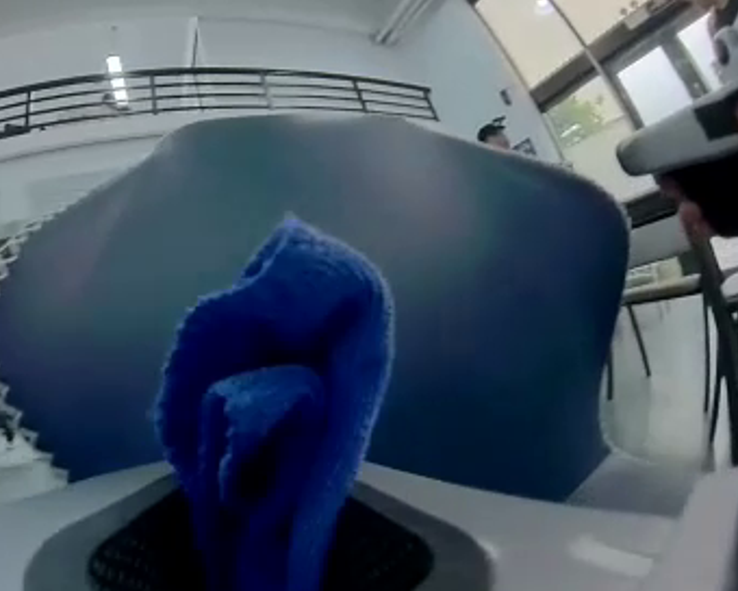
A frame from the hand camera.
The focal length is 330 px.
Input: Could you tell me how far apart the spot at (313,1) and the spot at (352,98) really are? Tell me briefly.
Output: Close to 1.95 m.
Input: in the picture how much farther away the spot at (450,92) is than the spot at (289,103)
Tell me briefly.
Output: Roughly 1.03 m.
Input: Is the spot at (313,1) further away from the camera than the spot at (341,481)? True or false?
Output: True
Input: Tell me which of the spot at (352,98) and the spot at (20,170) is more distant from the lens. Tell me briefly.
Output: the spot at (352,98)
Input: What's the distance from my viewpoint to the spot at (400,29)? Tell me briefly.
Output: Depth: 4.56 m.
